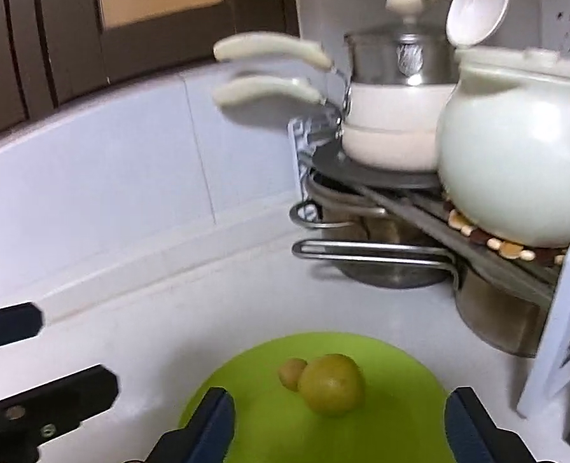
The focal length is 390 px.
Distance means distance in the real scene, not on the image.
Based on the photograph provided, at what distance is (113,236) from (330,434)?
371 mm

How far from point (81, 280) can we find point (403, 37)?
1.554ft

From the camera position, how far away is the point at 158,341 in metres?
0.406

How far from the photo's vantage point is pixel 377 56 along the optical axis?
35.0 centimetres

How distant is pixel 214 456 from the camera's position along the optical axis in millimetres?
90

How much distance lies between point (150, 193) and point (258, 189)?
0.484 ft

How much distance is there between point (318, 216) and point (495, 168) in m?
0.255

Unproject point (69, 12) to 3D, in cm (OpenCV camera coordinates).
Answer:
(-29.1, -29.5, 40.1)

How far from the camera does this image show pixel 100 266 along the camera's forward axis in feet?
1.583

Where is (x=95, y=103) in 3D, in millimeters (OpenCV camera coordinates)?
(-236, -162, 429)

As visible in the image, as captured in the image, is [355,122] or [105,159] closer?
[355,122]

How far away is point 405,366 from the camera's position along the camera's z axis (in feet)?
0.982

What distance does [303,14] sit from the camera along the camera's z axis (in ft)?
1.658

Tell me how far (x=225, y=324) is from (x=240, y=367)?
0.090 metres

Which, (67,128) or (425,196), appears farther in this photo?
(67,128)

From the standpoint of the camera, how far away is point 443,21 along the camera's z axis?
337 mm

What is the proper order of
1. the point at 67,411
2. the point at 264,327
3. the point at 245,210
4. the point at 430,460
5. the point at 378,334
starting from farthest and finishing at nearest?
the point at 245,210 → the point at 264,327 → the point at 378,334 → the point at 430,460 → the point at 67,411

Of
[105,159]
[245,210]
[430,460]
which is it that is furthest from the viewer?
[245,210]

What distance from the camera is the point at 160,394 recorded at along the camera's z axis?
13.30 inches

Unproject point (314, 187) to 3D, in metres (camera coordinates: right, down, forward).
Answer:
(0.031, -0.047, 0.424)

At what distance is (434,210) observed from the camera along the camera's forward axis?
0.307m

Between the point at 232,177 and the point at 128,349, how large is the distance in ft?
0.833

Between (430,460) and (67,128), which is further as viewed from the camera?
(67,128)
